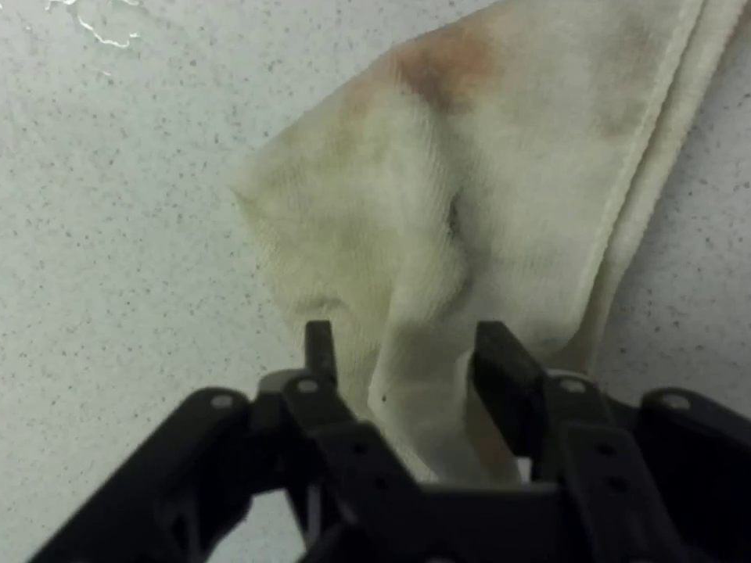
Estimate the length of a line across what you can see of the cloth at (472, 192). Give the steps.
True span: about 12.8 cm
Edges: (300, 118), (629, 260)
Apparent span = sqrt((629 - 300)^2 + (260 - 118)^2) = 358 px
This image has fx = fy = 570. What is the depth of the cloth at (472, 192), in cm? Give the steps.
Distance = focal length * true span / apparent span = 570 * 12.8 / 358 = 20.4 cm
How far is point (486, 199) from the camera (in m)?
0.20
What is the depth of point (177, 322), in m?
0.26
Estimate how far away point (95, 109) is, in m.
0.24
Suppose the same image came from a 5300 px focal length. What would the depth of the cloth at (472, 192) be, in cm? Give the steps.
Distance = focal length * true span / apparent span = 5300 * 12.8 / 358 = 189.5 cm
